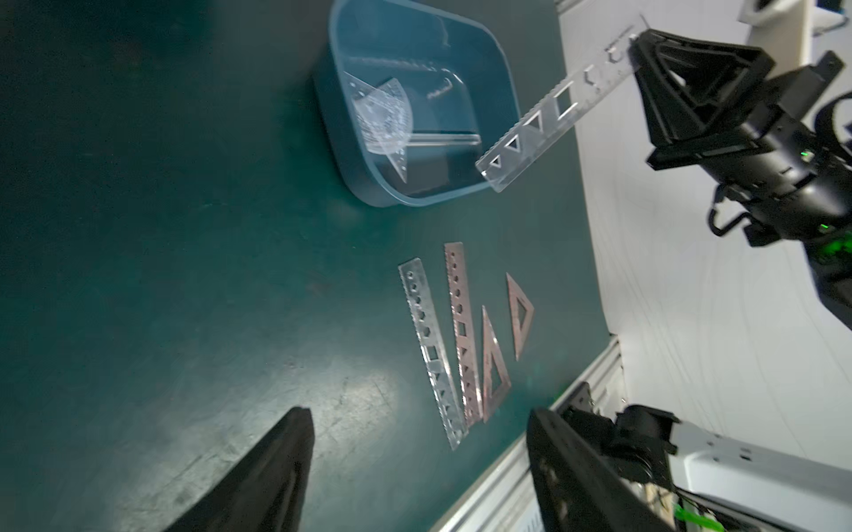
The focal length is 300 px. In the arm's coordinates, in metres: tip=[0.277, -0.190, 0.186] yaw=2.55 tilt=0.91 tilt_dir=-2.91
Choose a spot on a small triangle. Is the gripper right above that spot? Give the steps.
Small triangle: pixel (519, 298)
Where the gripper would land: (269, 357)
Gap right in the image ≈ 0.340 m
Gap up in the image ≈ 0.046 m
Image right, in the arm's axes = (cos(yaw), sin(yaw)) = (cos(2.55), sin(2.55)) = (-0.830, 0.558)
Image up, in the arm's axes = (-sin(yaw), cos(yaw)) = (-0.558, -0.830)
Move = gap right × image right + gap up × image up = 0.340 × (-0.830, 0.558) + 0.046 × (-0.558, -0.830) = (-0.308, 0.152) m
Target = tip + move = (0.277, -0.190) + (-0.308, 0.152) = (-0.031, -0.038) m
Distance to move = √((-0.308)² + 0.152²) = 0.343 m
Lined up (within 0.02 m)? 0.343 ≥ 0.02, so no
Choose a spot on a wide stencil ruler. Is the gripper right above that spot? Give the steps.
Wide stencil ruler: pixel (412, 274)
Where the gripper would land: (269, 357)
Gap right in the image ≈ 0.137 m
Gap up in the image ≈ 0.068 m
Image right, in the arm's axes = (cos(yaw), sin(yaw)) = (cos(2.55), sin(2.55)) = (-0.830, 0.558)
Image up, in the arm's axes = (-sin(yaw), cos(yaw)) = (-0.558, -0.830)
Move = gap right × image right + gap up × image up = 0.137 × (-0.830, 0.558) + 0.068 × (-0.558, -0.830) = (-0.152, 0.020) m
Target = tip + move = (0.277, -0.190) + (-0.152, 0.020) = (0.125, -0.170) m
Distance to move = √((-0.152)² + 0.020²) = 0.153 m
Lined up (within 0.02 m)? 0.153 ≥ 0.02, so no
